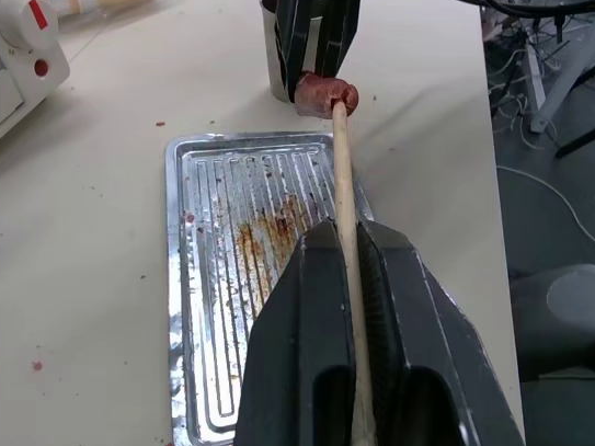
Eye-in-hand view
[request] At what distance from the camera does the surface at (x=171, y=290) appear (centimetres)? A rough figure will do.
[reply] Around 25 centimetres.
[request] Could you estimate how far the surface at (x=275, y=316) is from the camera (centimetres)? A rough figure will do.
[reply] Estimated at 7 centimetres.
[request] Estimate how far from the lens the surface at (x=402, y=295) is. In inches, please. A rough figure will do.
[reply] 3 inches.
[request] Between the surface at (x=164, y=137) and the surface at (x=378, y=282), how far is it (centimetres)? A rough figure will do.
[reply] Best guess: 30 centimetres.
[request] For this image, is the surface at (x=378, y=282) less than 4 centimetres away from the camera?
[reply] No.
